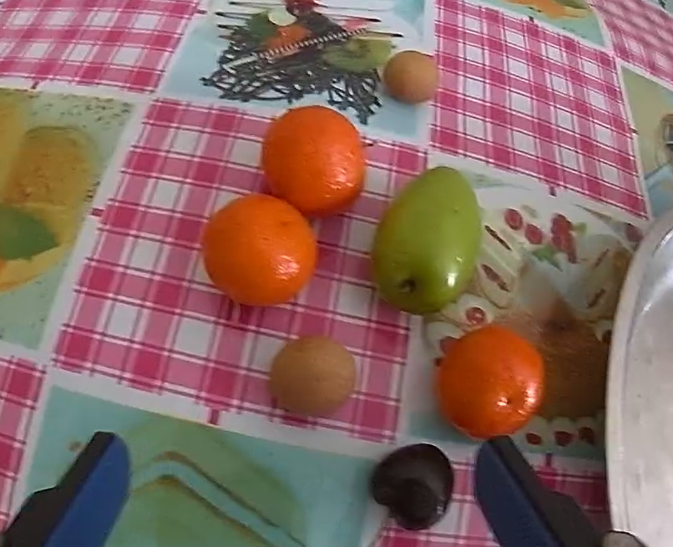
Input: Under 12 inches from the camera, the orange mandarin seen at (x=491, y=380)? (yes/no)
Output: Yes.
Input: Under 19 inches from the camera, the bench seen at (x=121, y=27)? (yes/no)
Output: Yes.
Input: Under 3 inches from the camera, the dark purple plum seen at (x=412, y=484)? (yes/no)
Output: No.
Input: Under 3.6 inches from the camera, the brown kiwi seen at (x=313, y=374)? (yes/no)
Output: No.
